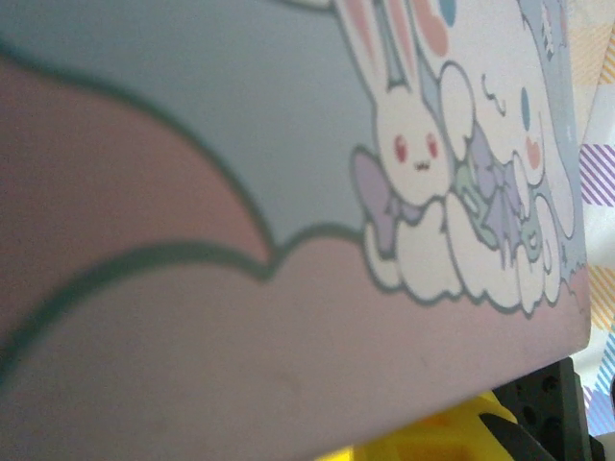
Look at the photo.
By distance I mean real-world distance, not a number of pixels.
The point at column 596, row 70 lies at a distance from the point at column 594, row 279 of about 292 millimeters.
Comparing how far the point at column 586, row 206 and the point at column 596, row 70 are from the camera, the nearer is the point at column 596, row 70.
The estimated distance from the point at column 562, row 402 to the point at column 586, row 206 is 556 millimeters.
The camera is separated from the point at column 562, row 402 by 129 millimeters.
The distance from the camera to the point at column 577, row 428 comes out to 127 millimeters.
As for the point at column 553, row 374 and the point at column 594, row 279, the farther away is the point at column 594, row 279.
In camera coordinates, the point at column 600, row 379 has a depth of 540 millimeters.
